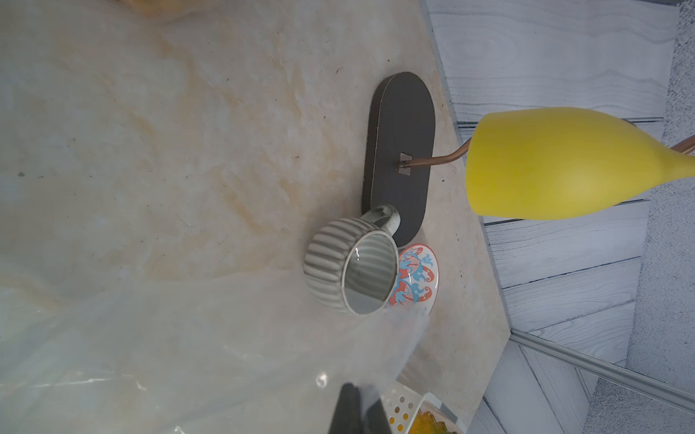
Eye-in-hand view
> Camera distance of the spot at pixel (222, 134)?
Maybe 24.8 centimeters.
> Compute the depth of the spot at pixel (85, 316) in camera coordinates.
19.8 centimeters.
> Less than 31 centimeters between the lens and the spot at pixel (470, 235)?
No
